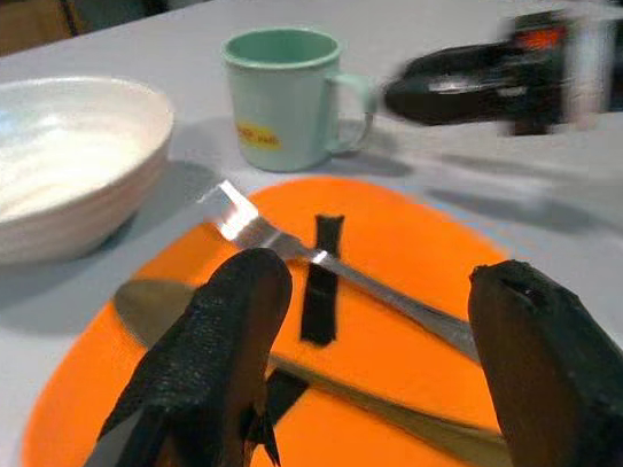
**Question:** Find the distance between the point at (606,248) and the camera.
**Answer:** Approximately 274mm

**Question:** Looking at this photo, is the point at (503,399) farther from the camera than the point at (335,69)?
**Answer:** No

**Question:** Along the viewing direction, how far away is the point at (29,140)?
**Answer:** Approximately 319mm

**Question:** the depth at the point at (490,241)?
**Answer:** Approximately 283mm

